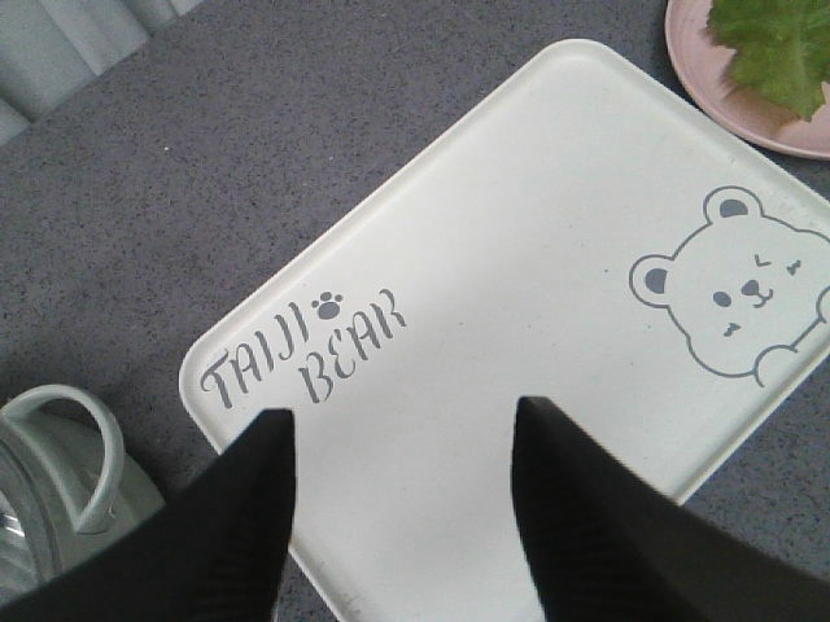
In the camera on the hand, the plate at [742, 110] is how much up or down from the gripper center line? [m]
Answer: 0.021 up
Distance the end effector must still advance to draw even with the plate at [742, 110]? [m] Digits only.
Answer: 0.334
The tray at [572, 252] is to the right of the end effector, true? (yes/no)
Answer: Yes.
Which way should I jog the tool to line it up with the plate at [742, 110], left or right?
Answer: right
How much more forward travel do the fingers need to be level with the tray at [572, 252]? [m] Digits only.
Answer: 0.287
